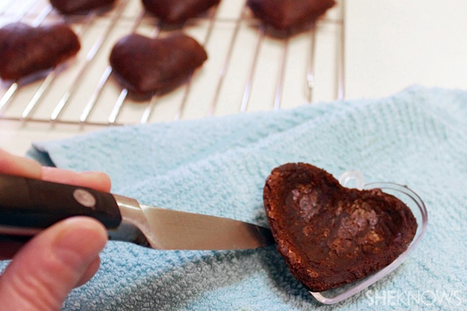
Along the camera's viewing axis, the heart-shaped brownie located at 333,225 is 30.8 cm out.
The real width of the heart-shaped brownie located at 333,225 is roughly 6.4 cm.
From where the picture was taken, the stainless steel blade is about 28.3 cm away.
